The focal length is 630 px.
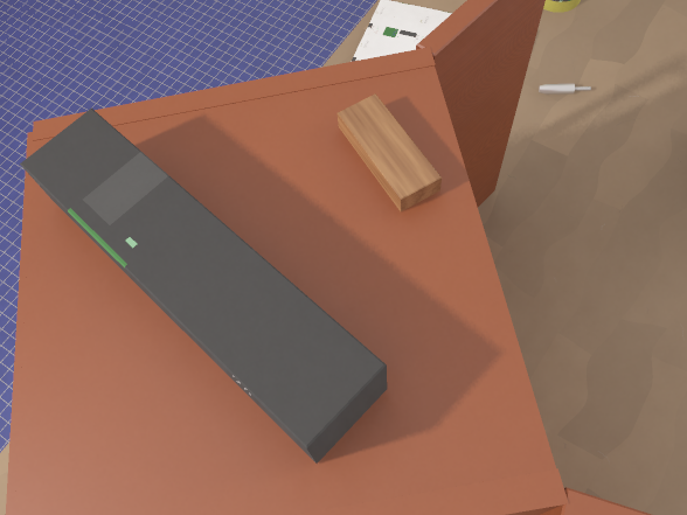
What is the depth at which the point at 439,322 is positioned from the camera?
0.298m

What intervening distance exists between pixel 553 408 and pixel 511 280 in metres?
0.126

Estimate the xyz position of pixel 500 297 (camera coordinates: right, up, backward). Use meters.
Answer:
(0.074, -0.019, -0.302)

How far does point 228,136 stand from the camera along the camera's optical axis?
357 millimetres

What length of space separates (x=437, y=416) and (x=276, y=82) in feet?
0.694

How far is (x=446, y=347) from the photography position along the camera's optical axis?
29.2 centimetres

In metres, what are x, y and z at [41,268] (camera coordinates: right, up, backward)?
(-0.157, -0.005, -0.327)

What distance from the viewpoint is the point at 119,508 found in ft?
0.882

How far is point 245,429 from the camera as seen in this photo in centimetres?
28.1

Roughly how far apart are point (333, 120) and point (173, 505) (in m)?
0.215

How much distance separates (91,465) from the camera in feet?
0.913

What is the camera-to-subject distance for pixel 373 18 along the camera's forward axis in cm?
76.7

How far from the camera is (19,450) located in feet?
0.931
